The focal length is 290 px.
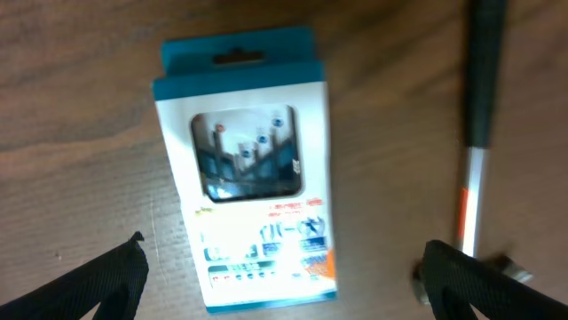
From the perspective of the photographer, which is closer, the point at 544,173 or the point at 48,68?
the point at 48,68

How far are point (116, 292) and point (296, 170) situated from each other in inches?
3.31

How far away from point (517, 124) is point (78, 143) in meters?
0.241

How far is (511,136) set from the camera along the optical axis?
0.530 ft

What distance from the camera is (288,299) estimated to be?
15.9cm

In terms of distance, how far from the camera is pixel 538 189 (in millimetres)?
172

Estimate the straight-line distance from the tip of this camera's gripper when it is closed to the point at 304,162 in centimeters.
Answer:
5.4

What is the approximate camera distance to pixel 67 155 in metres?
0.154

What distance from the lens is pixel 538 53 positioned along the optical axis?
0.149 meters

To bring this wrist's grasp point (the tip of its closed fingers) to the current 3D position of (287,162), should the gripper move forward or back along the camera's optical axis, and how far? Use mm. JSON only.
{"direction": "forward", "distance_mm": 41}

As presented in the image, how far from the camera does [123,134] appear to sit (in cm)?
15.2

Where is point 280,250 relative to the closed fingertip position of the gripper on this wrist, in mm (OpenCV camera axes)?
(0, 12, 54)

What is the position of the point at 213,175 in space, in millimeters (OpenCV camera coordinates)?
(-32, 8, 136)

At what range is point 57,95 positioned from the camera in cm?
14.5

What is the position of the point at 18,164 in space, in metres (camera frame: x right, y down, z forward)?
(-0.142, 0.003, 0.154)

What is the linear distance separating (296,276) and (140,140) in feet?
0.362

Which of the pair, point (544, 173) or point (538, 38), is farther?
point (544, 173)

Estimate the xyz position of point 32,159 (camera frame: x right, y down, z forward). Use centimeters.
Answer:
(-13.4, 0.0, 15.4)

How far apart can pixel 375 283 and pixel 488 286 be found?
0.132 metres

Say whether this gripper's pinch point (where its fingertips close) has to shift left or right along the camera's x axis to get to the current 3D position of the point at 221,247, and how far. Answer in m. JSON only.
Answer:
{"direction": "left", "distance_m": 0.030}

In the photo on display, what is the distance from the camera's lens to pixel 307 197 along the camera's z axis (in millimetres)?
141

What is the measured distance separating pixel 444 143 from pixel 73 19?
7.88 inches

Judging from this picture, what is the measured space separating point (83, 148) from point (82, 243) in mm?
59

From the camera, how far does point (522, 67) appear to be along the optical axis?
5.93 inches

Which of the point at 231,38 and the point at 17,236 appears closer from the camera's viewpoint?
the point at 231,38
